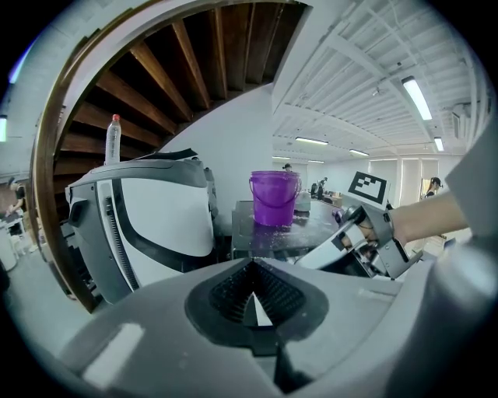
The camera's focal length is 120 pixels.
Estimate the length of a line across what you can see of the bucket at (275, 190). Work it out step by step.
True span ≈ 12.6 cm
Edge pixels: (254, 198), (295, 198)
Span in the image = 295 − 254 = 41 px
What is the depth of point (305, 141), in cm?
354.8
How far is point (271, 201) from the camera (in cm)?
33.4
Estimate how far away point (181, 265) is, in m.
0.353
